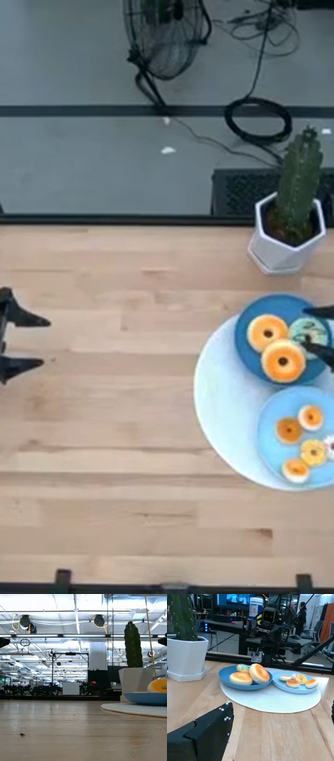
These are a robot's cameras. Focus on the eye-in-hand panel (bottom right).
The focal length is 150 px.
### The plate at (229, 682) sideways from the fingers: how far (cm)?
left by 13.4 centimetres

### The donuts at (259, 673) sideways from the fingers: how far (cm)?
left by 3.8 centimetres

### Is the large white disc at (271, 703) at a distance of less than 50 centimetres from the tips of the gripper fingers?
yes

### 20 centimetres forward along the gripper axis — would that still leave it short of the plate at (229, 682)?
yes

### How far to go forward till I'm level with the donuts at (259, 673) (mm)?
406 millimetres

